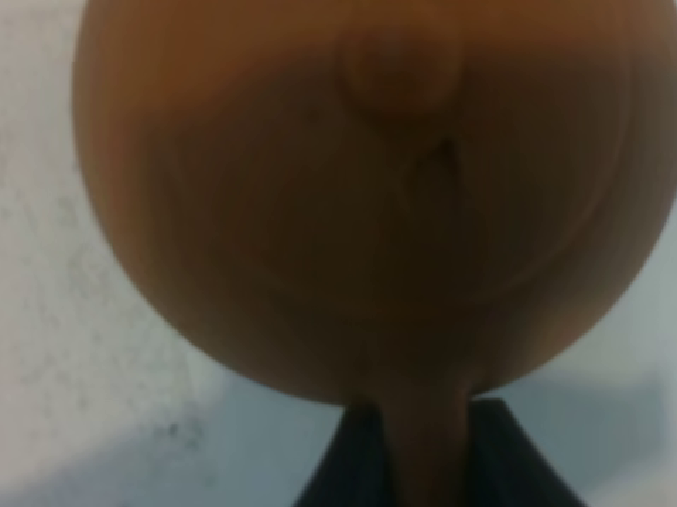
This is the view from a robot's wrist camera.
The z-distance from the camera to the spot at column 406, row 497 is 105 millimeters.
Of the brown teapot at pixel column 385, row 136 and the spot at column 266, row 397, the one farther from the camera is the spot at column 266, row 397.
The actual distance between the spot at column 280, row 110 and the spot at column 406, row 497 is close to 59 millimeters.
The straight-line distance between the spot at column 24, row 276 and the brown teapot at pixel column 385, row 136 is 73 millimeters.
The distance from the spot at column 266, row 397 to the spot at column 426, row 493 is 81 millimeters.
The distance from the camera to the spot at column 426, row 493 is 105 millimeters.
